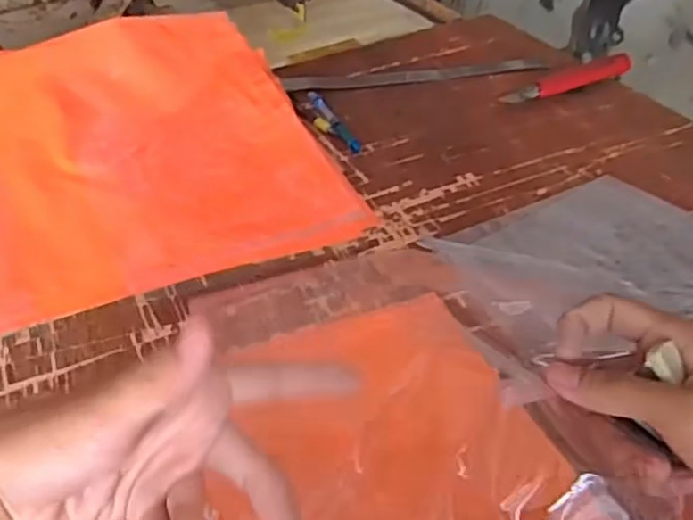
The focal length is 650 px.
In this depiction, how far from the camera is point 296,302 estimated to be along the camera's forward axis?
50.7 cm

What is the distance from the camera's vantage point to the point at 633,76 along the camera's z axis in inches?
51.12

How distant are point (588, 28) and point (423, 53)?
2.317 feet

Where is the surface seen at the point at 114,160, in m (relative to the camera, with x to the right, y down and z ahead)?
(-0.237, -0.102, 0.636)

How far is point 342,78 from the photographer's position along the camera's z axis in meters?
0.786

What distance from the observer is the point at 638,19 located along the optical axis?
128.0 cm

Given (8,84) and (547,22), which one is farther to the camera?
(547,22)

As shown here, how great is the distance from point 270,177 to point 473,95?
0.885 feet

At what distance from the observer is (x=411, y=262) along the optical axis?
0.545 meters

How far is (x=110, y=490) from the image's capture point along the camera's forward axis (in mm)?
254

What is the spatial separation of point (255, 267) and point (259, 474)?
0.296 metres

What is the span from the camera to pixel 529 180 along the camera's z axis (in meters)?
0.631

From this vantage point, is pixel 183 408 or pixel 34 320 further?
pixel 34 320

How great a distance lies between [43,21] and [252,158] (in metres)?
0.487

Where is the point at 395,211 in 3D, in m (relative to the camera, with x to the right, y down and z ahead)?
(0.041, -0.042, 0.598)

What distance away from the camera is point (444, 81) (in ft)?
2.579

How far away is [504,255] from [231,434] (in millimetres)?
345

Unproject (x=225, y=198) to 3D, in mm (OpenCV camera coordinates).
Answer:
(-114, -57, 593)

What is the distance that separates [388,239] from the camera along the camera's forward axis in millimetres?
569

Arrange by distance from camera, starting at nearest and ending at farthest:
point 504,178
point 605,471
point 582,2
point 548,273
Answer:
1. point 605,471
2. point 548,273
3. point 504,178
4. point 582,2

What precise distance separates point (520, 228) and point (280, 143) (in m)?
0.245

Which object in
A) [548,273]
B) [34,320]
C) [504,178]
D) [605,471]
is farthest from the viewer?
[504,178]

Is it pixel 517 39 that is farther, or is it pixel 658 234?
pixel 517 39
